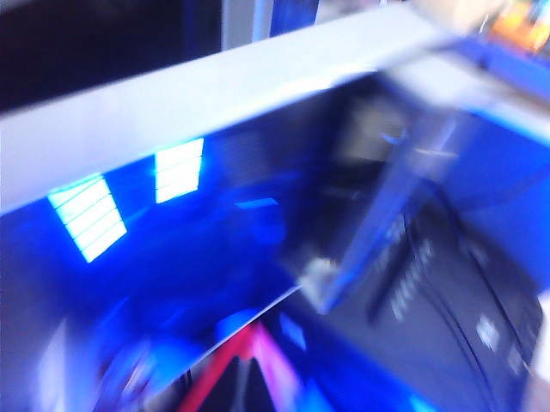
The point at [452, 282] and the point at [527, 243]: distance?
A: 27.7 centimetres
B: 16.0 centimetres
B
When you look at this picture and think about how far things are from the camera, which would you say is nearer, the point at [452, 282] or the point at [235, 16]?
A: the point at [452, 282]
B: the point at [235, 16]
B
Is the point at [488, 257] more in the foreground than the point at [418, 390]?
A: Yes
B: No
B
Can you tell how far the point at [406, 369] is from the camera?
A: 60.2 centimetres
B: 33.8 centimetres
A
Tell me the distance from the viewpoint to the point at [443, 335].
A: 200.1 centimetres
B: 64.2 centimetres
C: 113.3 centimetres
B
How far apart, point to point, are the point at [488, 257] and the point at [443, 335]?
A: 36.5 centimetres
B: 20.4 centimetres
B
